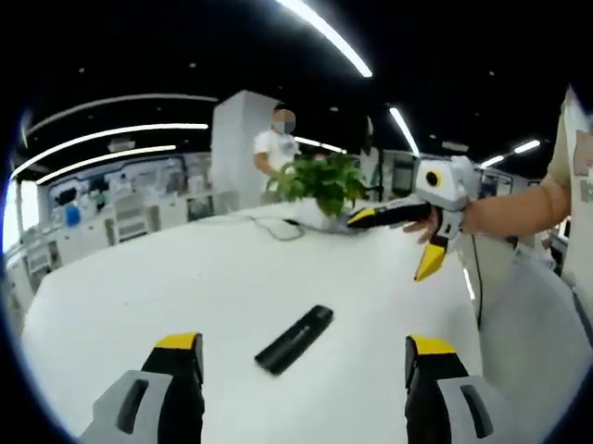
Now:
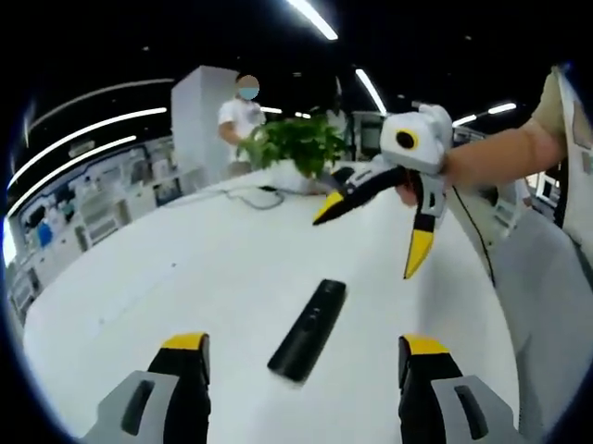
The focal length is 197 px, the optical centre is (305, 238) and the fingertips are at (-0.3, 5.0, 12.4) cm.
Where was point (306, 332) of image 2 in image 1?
[292, 341]
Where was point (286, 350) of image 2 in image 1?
[272, 349]
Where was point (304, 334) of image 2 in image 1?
[290, 342]
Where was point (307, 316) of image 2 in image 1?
[295, 330]
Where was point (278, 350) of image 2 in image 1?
[266, 348]
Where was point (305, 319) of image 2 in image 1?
[293, 331]
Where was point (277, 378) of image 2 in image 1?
[260, 370]
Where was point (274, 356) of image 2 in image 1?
[262, 352]
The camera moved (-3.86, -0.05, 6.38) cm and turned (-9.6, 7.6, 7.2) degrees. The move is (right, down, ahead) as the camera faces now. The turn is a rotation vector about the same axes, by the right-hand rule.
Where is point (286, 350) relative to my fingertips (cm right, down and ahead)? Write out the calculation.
Same point in image 1: (272, 349)
Lens distortion: too large to triangulate
Depth by eye ≈ 17.7 cm
Right of the camera ≈ -2.0 cm
Down from the camera ≈ 11.4 cm
Offset = (right, down, depth) − fingertips = (-2.0, 11.4, 17.7) − (-0.3, 5.0, 12.4) = (-1.7, 6.4, 5.3) cm
Between the fingers? no
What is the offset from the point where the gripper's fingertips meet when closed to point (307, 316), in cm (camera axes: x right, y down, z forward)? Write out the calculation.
Same point in image 1: (295, 330)
Lens distortion: small
Corrected for the turn = (295, 330) rotated by (9.6, -7.6, -7.2) degrees = (279, 295)
Disparity in x = 279 − 307 = -28 px
Pixels from centre = 279 − 305 = -26 px
Depth = (focal length × move right − pixels from centre × move ahead) ÷ disparity = (197 × (-3.86) − (-26) × 6.38) ÷ (-28) = (-760.42 − (-165.88)) ÷ (-28) = -594.54 ÷ (-28) = 21.2 cm
Right of the camera ≈ 0.1 cm
Down from the camera ≈ 9.0 cm
Offset = (right, down, depth) − fingertips = (0.1, 9.0, 21.2) − (-0.3, 5.0, 12.4) = (0.4, 4.0, 8.8) cm
Between the fingers? no
